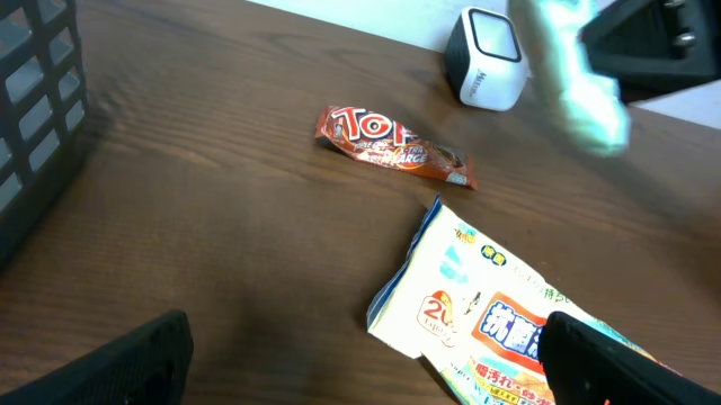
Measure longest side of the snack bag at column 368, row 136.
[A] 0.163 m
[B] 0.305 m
[A]
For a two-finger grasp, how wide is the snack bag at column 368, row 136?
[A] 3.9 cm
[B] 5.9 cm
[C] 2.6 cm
[A]
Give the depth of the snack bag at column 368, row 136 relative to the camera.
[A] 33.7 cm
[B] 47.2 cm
[A]
